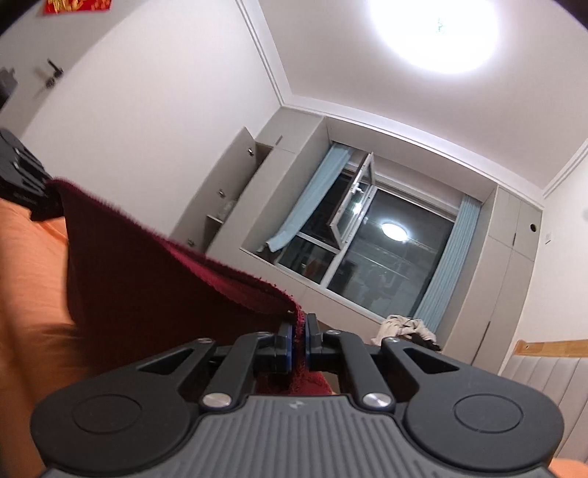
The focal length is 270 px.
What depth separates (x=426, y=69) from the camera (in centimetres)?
155.2

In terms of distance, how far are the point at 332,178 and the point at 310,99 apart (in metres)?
0.925

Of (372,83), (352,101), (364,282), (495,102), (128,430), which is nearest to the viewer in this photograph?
(128,430)

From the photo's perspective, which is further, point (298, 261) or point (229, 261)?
point (298, 261)

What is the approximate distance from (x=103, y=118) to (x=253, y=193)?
4.829ft

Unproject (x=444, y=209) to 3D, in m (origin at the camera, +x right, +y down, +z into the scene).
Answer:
(1.555, -0.511, 2.588)

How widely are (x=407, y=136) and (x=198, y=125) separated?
1.870 meters

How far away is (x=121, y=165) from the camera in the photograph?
1.547 meters

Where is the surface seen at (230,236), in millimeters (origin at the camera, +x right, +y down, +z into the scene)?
(-588, -182, 2335)

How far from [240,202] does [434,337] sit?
2002mm

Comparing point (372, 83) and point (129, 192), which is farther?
point (372, 83)

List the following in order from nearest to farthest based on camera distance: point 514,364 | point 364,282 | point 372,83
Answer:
point 514,364 → point 372,83 → point 364,282

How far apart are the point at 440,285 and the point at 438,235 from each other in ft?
2.491

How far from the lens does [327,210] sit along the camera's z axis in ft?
9.643

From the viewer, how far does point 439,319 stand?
7.001ft

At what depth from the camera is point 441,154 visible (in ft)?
6.970

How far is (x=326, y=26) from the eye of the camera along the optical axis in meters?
1.614

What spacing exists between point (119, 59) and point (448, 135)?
2.687 meters

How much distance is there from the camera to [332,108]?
2531mm

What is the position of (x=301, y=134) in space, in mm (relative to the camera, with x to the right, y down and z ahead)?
(37, -1207, 2519)

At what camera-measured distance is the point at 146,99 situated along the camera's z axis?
145.4cm

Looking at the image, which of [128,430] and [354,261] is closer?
[128,430]

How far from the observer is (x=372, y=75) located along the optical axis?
1.932m
